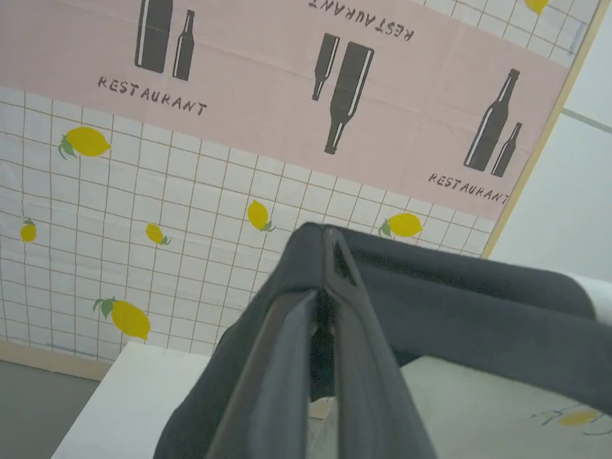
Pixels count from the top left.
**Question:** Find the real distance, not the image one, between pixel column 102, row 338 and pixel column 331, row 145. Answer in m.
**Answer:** 0.646 metres

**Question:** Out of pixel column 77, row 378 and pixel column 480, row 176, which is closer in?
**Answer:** Pixel column 480, row 176

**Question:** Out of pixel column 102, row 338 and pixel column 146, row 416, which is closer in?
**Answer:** Pixel column 146, row 416

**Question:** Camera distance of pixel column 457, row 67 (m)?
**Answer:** 0.526 metres

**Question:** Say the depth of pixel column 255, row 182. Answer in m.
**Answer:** 0.579 metres

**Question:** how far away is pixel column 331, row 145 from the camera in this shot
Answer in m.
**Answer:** 0.563 metres

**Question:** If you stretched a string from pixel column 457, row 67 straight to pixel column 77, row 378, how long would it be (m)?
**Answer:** 1.045 metres

